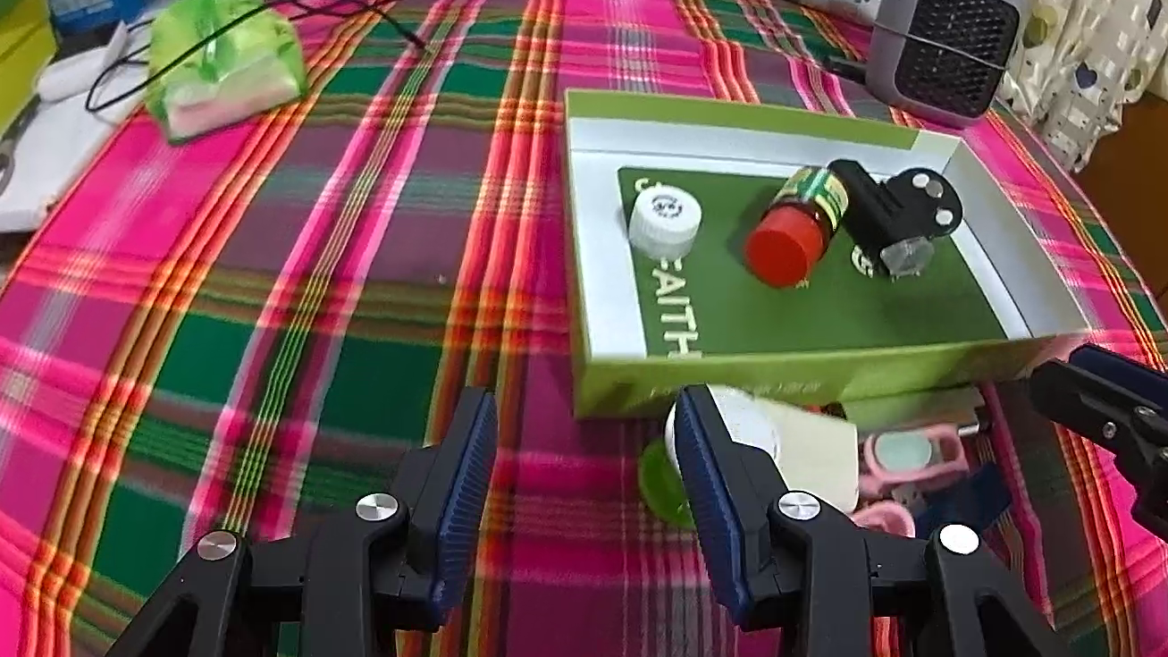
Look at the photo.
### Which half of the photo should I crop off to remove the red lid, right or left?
right

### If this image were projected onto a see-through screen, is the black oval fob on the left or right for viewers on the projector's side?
right

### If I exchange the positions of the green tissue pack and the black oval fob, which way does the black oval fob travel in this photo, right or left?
left

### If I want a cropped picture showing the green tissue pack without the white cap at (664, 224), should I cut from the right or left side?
right

